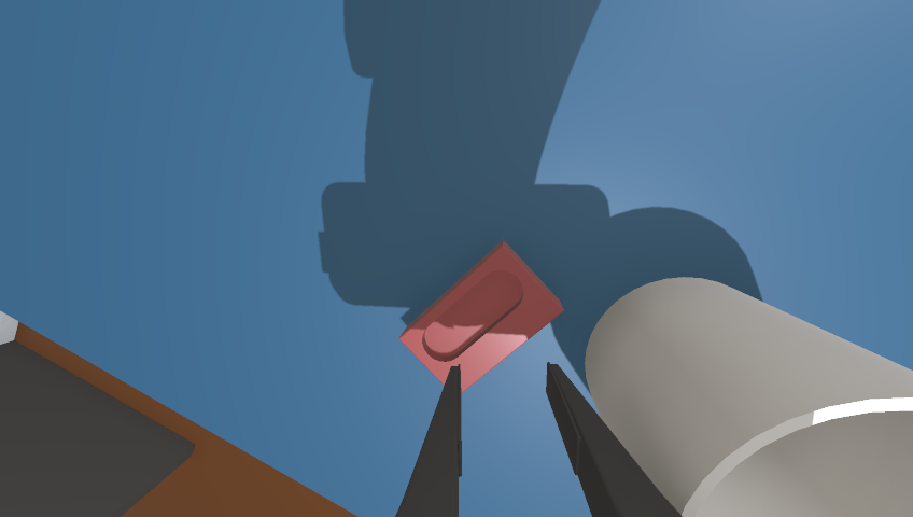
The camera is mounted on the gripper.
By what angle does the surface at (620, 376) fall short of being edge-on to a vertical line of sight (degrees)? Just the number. 0
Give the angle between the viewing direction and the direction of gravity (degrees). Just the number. 13
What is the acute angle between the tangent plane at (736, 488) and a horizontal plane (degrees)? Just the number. 90
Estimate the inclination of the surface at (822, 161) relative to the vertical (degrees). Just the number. 90
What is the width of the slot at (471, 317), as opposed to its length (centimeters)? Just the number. 2.0
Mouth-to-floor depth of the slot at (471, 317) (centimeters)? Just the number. 0.6
